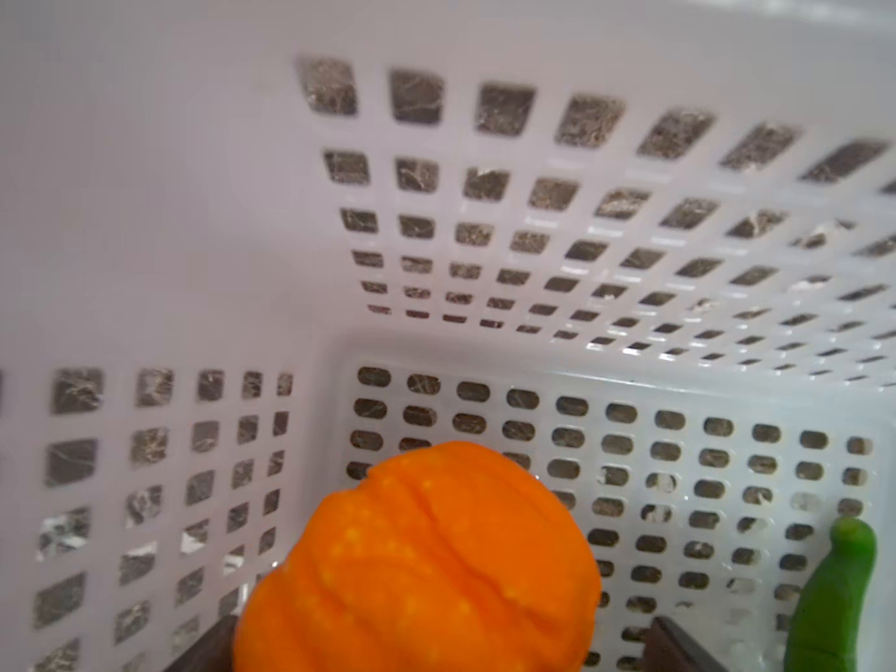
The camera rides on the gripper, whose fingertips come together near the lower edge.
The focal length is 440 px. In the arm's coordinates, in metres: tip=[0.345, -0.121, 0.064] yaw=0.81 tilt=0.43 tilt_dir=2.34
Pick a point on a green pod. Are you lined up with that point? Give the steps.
Green pod: pixel (827, 631)
Going straight down, the gripper lands at: (438, 644)
Offset right in the picture ≈ 0.118 m
Offset up in the picture ≈ -0.018 m (as if seen from straight overhead; perspective puts the point's pixel above the landing spot)
Picture right, in the arm's axes = (cos(yaw), sin(yaw)) = (cos(0.81), sin(0.81)) = (0.689, 0.724)
Picture up, in the arm's axes = (-sin(yaw), cos(yaw)) = (-0.724, 0.689)
Move = offset right × picture right + offset up × picture up = 0.118 × (0.689, 0.724) + (-0.018) × (-0.724, 0.689) = (0.094, 0.073) m
Goal = tip + move = (0.345, -0.121) + (0.094, 0.073) = (0.439, -0.048) m
Length of the move = √(0.094² + 0.073²) = 0.119 m
Lined up (within 0.02 m)? 0.119 ≥ 0.02, so no
